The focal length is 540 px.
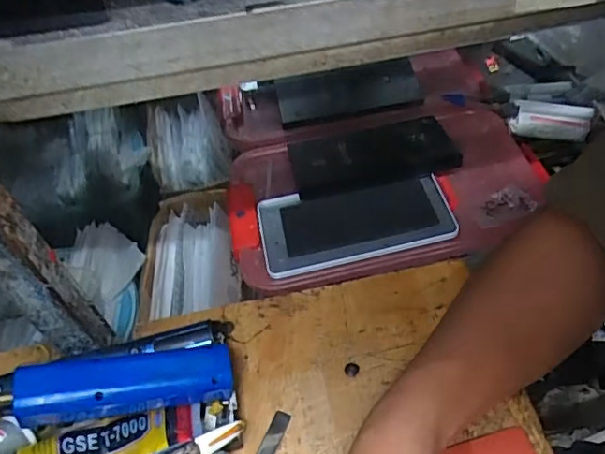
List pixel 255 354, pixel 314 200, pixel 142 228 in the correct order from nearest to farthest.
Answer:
pixel 255 354 → pixel 314 200 → pixel 142 228

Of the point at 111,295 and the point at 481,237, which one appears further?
the point at 111,295

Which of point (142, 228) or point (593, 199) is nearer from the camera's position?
point (593, 199)

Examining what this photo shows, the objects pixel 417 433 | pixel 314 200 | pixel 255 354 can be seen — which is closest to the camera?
pixel 417 433

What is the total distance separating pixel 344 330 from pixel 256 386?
0.08 metres

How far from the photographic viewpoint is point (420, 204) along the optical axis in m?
0.52

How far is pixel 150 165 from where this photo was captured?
725 millimetres

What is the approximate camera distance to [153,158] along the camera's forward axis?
719mm

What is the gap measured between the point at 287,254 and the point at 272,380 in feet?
0.48

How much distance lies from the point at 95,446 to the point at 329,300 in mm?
197

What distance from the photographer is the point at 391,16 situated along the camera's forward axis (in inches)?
11.46

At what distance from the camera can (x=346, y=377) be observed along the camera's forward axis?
0.39 meters

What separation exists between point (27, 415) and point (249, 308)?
171 millimetres

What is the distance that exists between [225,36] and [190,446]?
0.24 m

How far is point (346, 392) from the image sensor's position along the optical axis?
0.38 m

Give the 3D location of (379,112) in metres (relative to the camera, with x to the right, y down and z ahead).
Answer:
(0.090, -0.128, 0.622)

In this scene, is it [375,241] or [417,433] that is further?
[375,241]

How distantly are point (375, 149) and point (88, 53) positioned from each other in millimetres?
329

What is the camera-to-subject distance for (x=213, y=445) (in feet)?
1.11

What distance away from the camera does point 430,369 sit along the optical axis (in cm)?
30.2

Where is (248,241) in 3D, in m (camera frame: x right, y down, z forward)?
(-0.050, 0.015, 0.526)

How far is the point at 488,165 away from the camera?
1.833ft

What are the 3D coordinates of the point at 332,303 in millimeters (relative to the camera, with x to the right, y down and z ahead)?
(26, 63, 432)
